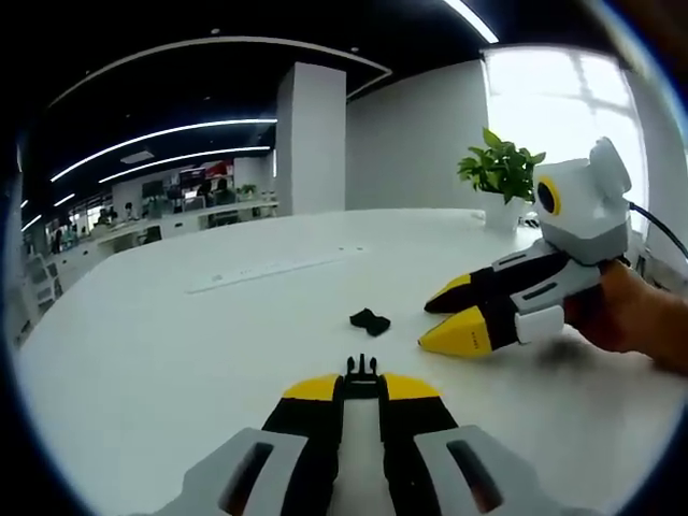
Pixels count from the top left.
The camera is separated from point (275, 251) by 361 millimeters.
Point (241, 273) is at a depth of 270 millimeters.
Point (281, 330) is at a depth of 163 millimeters.
The segment joining point (398, 269) and point (446, 163) has a length of 2464 millimeters.
Relative to the camera, point (327, 172) sits at a depth of 2499 millimeters.
